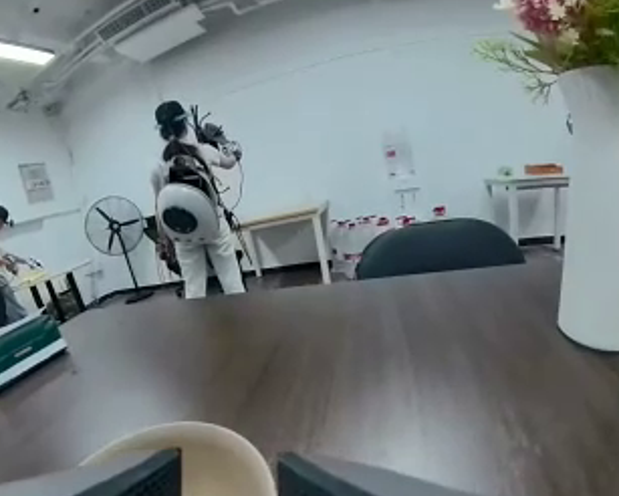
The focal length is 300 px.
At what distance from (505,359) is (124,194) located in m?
4.145

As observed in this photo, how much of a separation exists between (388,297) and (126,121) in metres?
4.011

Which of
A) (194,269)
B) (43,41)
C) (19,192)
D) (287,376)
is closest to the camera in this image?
(287,376)

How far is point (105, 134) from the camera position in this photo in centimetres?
331.0

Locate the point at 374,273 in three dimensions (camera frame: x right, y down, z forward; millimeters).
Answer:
(160, 60, 768)

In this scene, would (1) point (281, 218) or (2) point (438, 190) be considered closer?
(1) point (281, 218)

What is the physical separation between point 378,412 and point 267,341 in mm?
175

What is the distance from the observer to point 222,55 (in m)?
2.998

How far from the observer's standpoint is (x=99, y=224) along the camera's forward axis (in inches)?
127.29

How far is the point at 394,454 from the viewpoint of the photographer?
0.574 feet

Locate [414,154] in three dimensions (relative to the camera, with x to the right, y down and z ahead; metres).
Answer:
(0.985, -0.876, 2.889)

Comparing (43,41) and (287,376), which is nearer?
(287,376)

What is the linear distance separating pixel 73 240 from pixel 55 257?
385mm

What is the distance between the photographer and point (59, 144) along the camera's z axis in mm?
3234

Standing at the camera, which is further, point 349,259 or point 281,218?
point 349,259

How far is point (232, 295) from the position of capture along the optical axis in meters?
0.554

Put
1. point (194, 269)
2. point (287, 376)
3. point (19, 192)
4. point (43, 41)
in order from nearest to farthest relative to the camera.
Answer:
point (287, 376), point (194, 269), point (43, 41), point (19, 192)

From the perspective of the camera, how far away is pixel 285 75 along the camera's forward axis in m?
2.962

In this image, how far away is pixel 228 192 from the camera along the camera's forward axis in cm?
328.7

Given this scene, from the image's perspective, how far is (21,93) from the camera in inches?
91.16

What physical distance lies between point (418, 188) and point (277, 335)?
9.364 ft

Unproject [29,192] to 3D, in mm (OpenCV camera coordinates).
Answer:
(-3282, -827, 2722)

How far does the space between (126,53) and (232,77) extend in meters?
1.144
